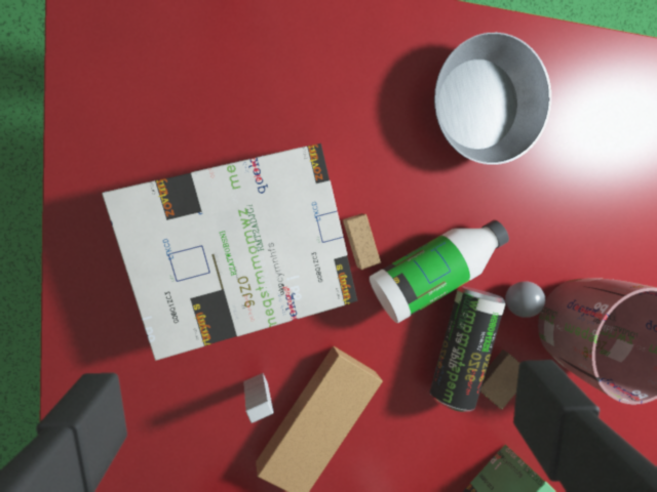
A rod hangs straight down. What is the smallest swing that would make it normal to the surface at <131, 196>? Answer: 0 deg
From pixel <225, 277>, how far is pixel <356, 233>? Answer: 15 cm
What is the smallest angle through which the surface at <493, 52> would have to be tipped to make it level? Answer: 56 deg
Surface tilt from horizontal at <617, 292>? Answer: 90 deg
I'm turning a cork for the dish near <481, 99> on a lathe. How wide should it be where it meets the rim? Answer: 13 cm
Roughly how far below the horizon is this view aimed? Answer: 76 deg
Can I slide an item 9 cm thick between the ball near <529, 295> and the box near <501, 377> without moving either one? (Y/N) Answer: N
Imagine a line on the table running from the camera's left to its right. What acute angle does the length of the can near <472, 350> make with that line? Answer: 76 deg
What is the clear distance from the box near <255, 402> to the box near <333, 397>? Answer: 4 cm
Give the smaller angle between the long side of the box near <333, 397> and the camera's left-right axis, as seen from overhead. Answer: 55 deg
